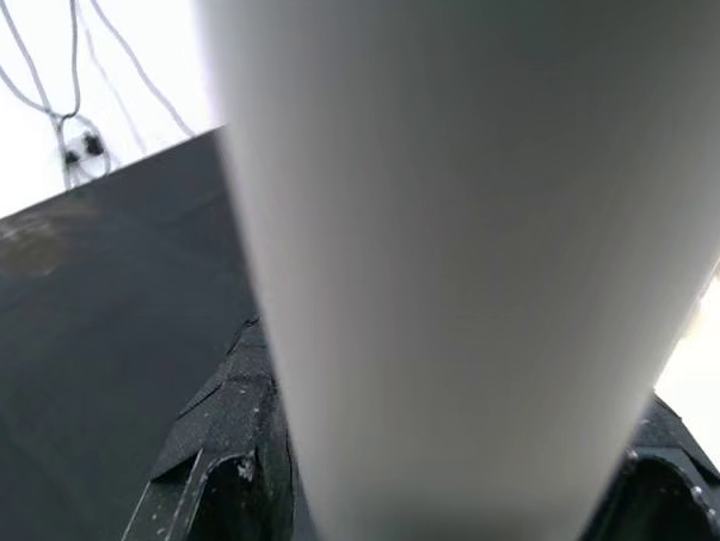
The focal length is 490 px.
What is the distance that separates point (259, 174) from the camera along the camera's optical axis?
0.167 ft

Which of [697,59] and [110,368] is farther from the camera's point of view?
[110,368]

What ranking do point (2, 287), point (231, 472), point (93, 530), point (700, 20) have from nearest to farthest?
point (700, 20)
point (231, 472)
point (93, 530)
point (2, 287)

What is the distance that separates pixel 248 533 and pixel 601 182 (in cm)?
6.1

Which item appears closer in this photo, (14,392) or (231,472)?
(231,472)

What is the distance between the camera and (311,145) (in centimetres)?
4.6

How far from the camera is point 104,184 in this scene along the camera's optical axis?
578 millimetres

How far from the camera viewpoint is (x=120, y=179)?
1.938 ft

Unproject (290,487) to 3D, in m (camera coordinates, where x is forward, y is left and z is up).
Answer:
(0.077, 0.011, -0.034)

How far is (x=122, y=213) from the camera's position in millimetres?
530

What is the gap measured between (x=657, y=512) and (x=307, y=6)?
74 mm

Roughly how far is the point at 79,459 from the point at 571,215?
1.108 ft

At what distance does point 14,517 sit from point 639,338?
13.02 inches

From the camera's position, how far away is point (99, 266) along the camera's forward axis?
454 millimetres

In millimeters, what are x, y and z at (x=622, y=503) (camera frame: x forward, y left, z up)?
(65, -35, -31)

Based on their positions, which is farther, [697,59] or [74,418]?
[74,418]

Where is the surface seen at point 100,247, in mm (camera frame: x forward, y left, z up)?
(479, 256, 23)

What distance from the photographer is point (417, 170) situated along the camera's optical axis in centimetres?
4.3

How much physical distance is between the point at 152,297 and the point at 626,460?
417 millimetres

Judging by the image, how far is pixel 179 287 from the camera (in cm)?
43.3

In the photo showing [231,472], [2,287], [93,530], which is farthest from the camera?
[2,287]

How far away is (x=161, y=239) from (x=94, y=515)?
0.283m

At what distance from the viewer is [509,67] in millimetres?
39
